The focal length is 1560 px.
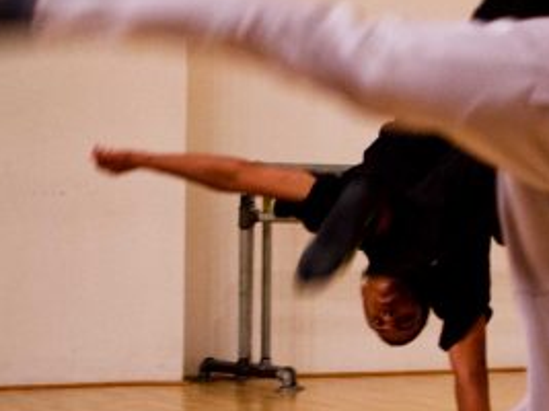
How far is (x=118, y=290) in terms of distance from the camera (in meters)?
7.71

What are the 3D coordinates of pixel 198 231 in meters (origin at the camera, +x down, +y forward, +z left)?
(0.13, 8.07, 0.39)

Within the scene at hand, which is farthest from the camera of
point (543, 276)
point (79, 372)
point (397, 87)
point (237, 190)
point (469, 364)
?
point (79, 372)

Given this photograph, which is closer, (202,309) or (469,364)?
(469,364)

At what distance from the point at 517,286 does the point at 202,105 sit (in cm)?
568

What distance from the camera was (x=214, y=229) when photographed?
8111 mm

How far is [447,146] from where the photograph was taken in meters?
3.36

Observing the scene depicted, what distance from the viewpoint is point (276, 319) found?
814 centimetres

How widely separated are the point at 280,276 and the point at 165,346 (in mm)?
792

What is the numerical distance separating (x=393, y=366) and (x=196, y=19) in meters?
6.48

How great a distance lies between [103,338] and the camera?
769 cm

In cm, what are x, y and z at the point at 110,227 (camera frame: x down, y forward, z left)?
(11, 771, 79)

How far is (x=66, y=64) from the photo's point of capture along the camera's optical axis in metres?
7.70

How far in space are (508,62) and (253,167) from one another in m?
1.36

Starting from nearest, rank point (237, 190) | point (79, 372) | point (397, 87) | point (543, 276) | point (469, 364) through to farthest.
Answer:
point (397, 87) → point (543, 276) → point (237, 190) → point (469, 364) → point (79, 372)

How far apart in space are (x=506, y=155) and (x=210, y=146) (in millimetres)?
5979

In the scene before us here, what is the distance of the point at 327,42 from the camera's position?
2003 millimetres

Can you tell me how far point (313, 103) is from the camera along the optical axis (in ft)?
26.9

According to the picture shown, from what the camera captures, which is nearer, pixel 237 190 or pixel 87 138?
pixel 237 190

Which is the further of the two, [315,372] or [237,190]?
[315,372]

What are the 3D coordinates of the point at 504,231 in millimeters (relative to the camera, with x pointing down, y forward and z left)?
(41, 2450, -363)

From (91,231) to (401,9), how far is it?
210 centimetres

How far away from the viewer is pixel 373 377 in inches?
323
